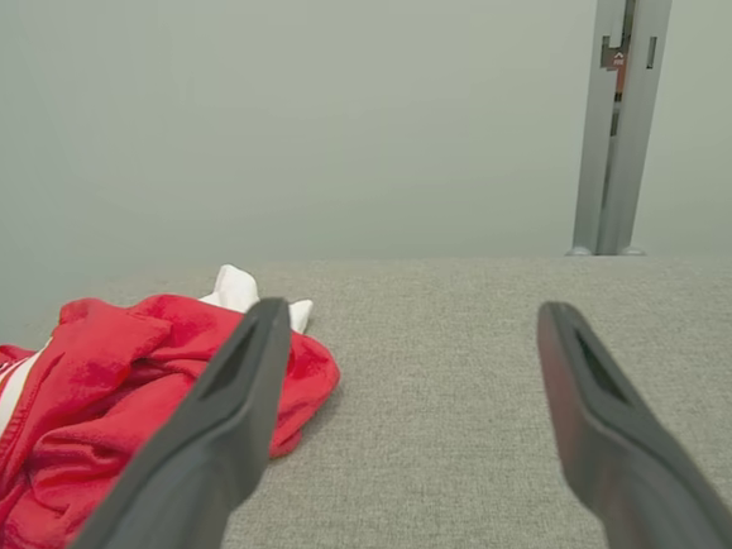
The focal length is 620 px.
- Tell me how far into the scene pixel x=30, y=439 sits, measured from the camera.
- 29 cm
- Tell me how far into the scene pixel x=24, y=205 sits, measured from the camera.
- 84 cm
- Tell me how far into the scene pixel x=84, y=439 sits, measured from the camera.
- 28 cm
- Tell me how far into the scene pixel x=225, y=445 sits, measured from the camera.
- 8 cm
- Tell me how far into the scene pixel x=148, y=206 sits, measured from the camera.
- 83 cm
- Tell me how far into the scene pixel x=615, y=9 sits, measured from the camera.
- 67 cm
